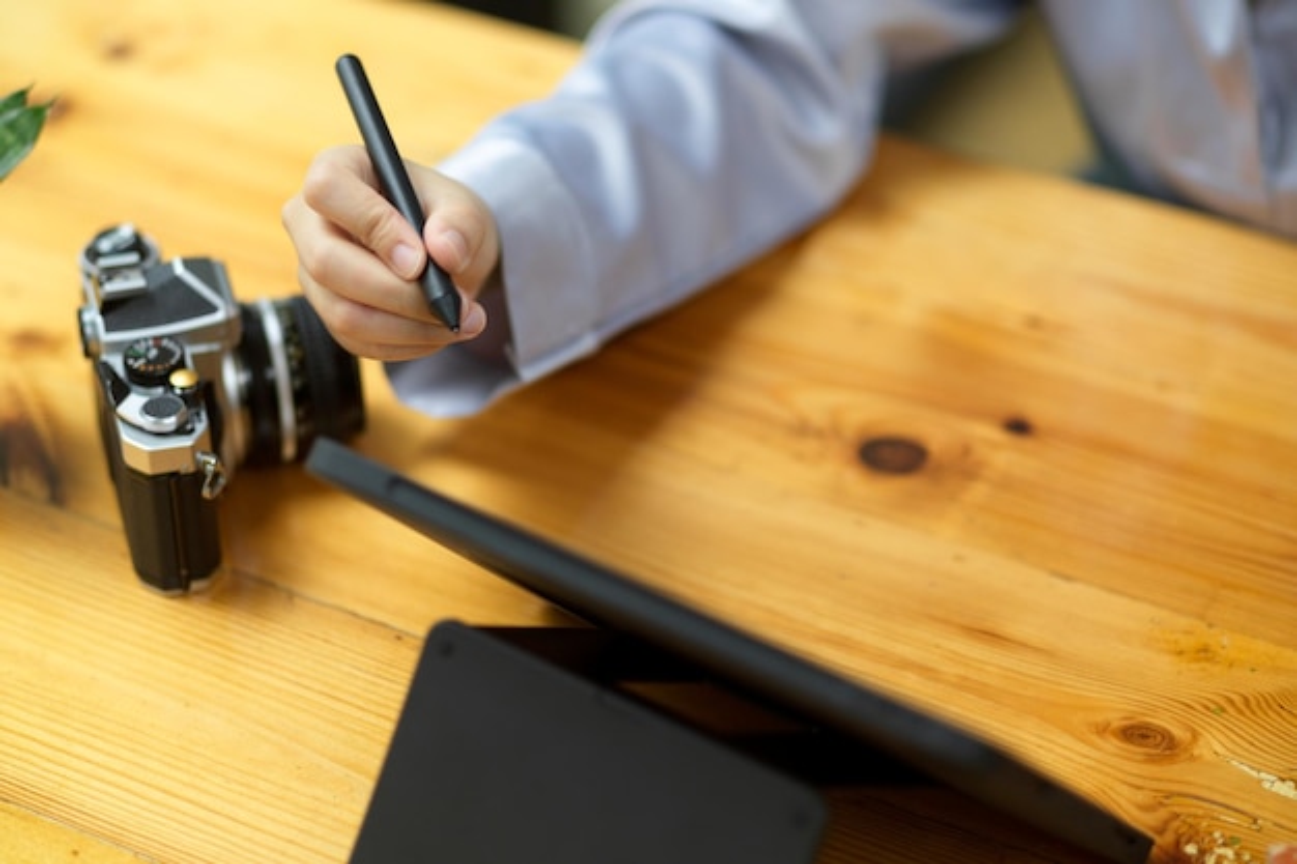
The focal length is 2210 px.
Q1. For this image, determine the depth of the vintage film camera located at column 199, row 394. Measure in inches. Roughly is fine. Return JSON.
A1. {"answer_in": 33}

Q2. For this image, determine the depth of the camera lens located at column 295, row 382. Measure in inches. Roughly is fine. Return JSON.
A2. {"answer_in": 36}

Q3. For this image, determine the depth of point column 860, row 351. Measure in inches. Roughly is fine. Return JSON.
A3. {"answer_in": 41}

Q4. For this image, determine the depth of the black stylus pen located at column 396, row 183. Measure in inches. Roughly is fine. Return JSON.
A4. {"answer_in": 34}

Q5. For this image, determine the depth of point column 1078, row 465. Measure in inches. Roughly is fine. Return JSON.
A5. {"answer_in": 39}

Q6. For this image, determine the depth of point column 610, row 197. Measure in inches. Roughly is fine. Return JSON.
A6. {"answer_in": 40}

